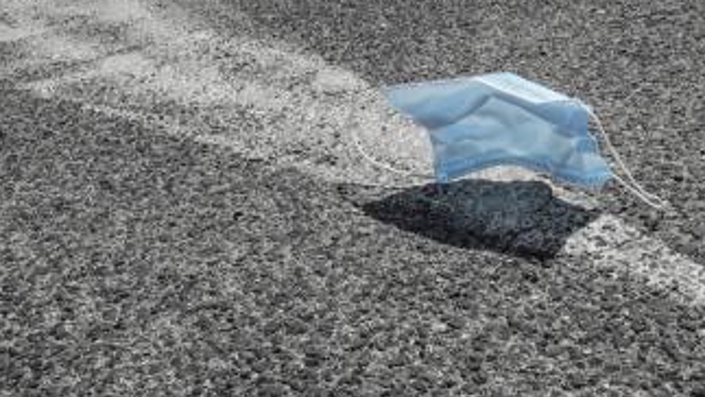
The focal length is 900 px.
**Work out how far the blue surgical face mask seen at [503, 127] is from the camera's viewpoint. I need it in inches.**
25.4 in, roughly.

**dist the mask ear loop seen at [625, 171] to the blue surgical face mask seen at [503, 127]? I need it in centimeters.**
My estimate is 10.0 cm.

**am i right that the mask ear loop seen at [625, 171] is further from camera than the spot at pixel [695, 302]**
yes

